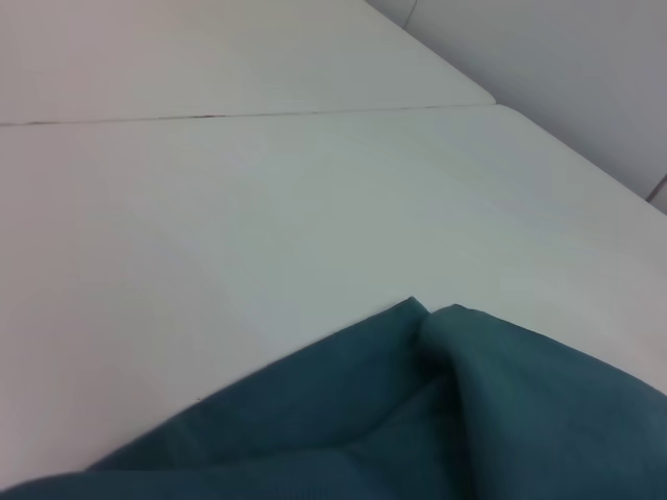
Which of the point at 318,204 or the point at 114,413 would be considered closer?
the point at 114,413

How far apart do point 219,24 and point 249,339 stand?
38.3 centimetres

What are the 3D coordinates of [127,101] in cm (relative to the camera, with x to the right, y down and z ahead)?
(-12.4, -9.5, 39.7)

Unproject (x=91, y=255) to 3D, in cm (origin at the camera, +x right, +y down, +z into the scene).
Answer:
(-10.3, 0.0, 28.0)

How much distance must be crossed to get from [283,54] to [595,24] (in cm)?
37.2

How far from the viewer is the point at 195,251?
1.021 feet

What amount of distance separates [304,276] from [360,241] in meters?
0.063

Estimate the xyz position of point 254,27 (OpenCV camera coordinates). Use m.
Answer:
(-0.068, -0.215, 0.603)

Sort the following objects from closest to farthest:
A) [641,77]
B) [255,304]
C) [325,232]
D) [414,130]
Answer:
1. [255,304]
2. [325,232]
3. [414,130]
4. [641,77]

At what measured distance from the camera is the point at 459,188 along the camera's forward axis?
1.666 ft

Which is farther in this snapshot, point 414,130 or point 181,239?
point 414,130

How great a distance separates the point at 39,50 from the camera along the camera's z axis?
1.312 ft

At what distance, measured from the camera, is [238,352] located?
0.889ft

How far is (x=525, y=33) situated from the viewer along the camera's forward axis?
2.512 ft

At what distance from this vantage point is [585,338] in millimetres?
404

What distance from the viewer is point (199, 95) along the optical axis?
44.5 centimetres

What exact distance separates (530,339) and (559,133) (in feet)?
1.630

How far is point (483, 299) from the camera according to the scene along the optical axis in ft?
1.274

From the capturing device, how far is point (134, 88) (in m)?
0.415

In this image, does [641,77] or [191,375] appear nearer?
[191,375]

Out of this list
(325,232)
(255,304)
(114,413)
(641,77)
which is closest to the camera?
(114,413)

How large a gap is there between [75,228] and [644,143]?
63.8cm

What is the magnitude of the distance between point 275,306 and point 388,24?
2.041ft
